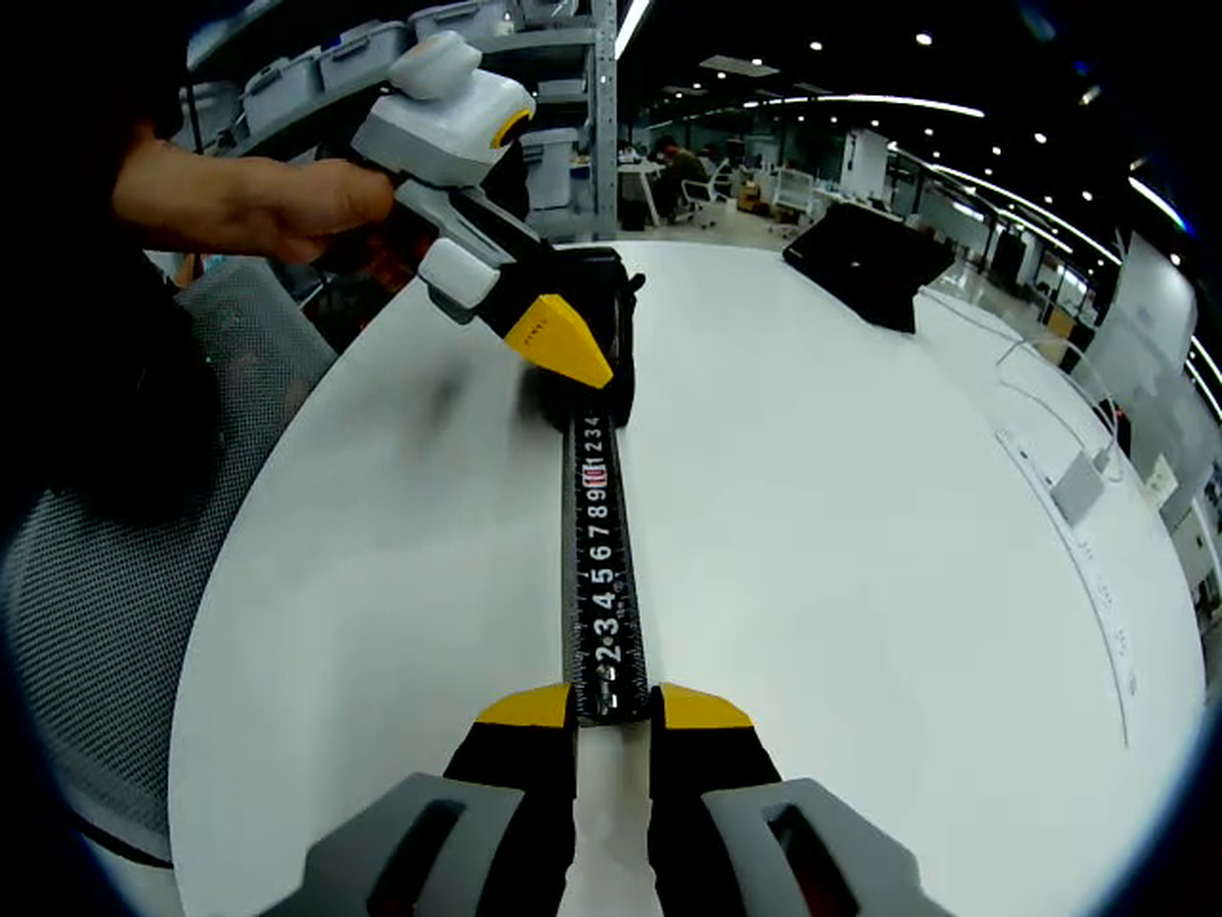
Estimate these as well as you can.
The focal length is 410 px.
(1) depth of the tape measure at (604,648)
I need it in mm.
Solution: Around 118 millimeters
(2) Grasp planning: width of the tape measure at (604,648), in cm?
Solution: Around 2.3 centimeters
